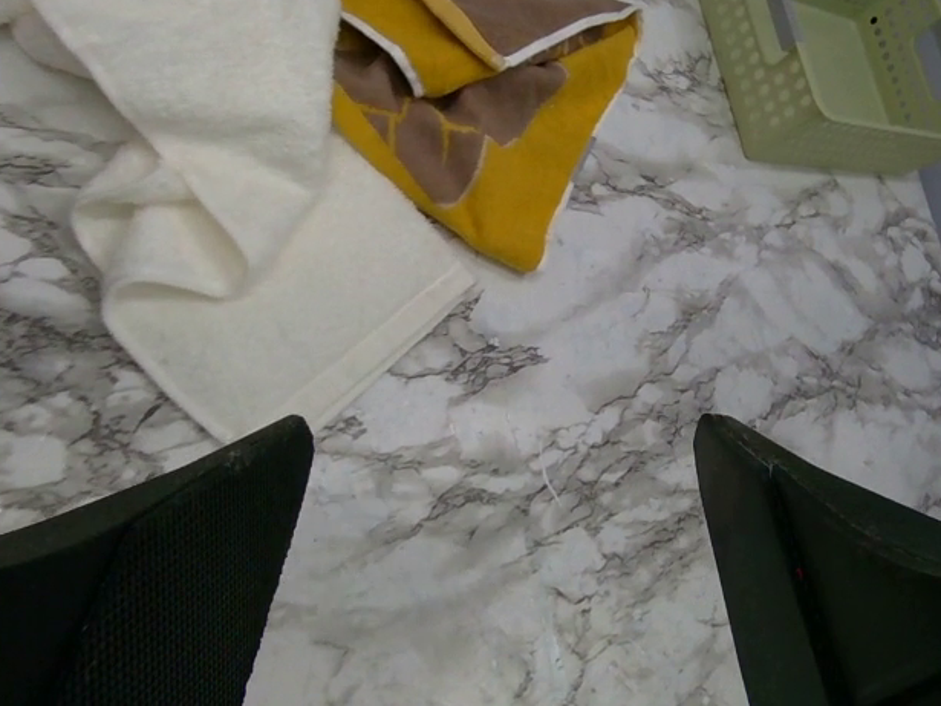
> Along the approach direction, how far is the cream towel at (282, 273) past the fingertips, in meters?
0.157 meters
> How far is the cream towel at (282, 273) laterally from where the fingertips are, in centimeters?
left by 11.6 centimeters
